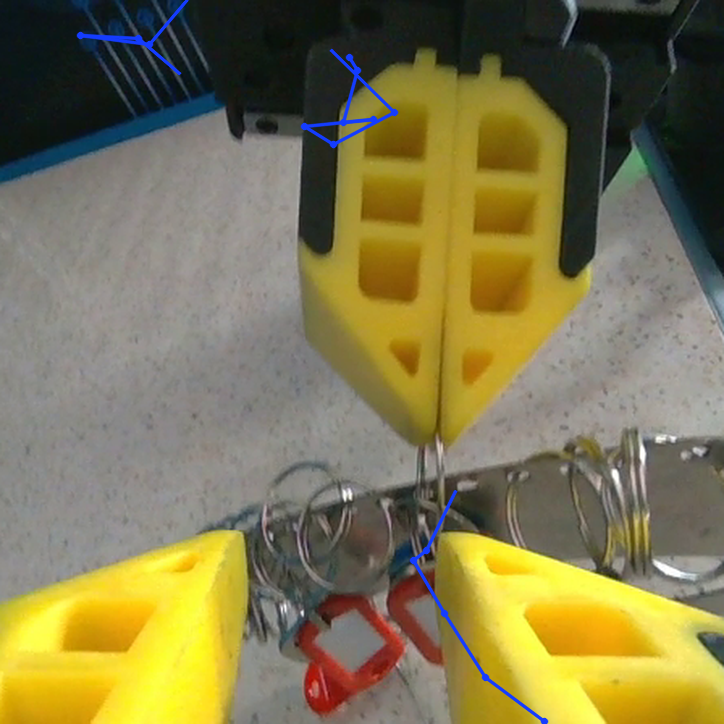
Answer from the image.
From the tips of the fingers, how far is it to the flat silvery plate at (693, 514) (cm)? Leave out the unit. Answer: 6.9
